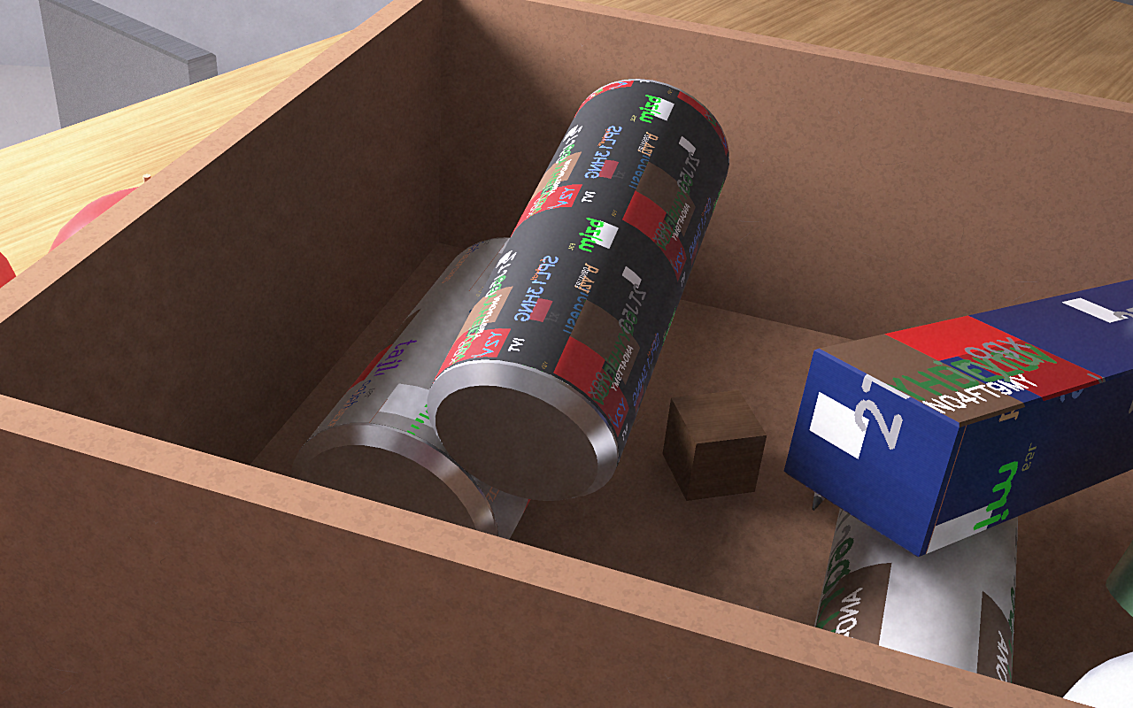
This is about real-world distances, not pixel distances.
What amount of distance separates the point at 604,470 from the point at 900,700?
0.12 m

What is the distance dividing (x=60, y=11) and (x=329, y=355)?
161.8 cm

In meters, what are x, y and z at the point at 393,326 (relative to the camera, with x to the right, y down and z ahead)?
(-0.069, -0.011, 0.500)

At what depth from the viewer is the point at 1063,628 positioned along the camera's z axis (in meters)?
0.39

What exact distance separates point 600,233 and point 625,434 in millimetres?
57

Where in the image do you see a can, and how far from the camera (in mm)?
(582, 296), 325 mm

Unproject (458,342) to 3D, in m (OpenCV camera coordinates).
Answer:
(-0.029, -0.003, 0.328)

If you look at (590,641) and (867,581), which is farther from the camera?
(867,581)

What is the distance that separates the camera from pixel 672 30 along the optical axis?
0.47 metres

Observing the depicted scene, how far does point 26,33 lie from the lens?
2.87 m

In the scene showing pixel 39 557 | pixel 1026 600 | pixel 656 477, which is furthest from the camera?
pixel 656 477

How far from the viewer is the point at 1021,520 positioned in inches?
17.00

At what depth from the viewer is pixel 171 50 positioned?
1.74 meters

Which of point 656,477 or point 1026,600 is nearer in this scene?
point 1026,600

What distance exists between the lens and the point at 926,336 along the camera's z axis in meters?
0.35

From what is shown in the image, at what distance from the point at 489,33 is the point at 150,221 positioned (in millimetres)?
202

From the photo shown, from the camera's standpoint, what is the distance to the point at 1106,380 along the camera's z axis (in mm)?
340

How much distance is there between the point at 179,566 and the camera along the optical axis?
10.26 inches
